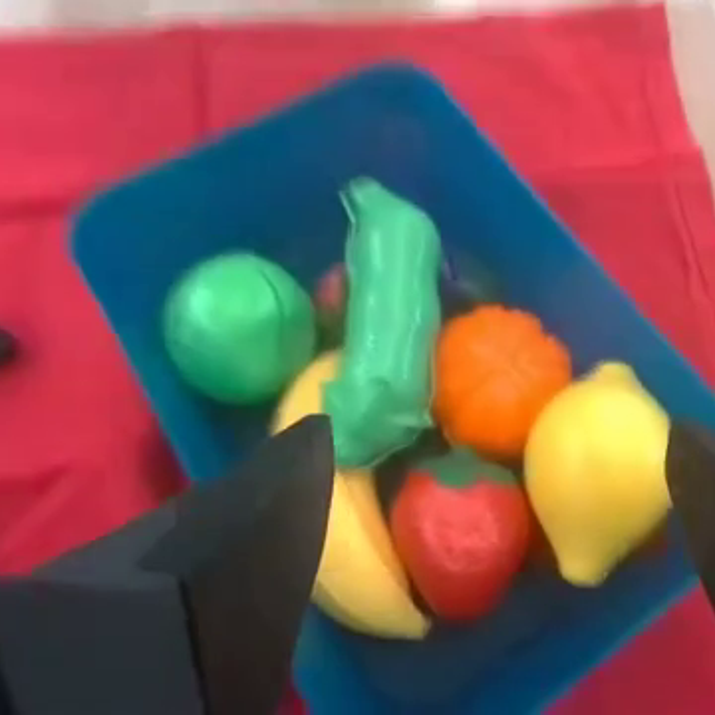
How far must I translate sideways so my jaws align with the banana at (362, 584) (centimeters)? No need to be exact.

The sideways correction needed to align the end effector with the banana at (362, 584) is 3 cm to the left.

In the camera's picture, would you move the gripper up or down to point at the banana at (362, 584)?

In my own camera frame, to point at the banana at (362, 584) I have to go down.

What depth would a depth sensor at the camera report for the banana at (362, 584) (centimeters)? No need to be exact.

The banana at (362, 584) appears at a camera distance of 18 cm.

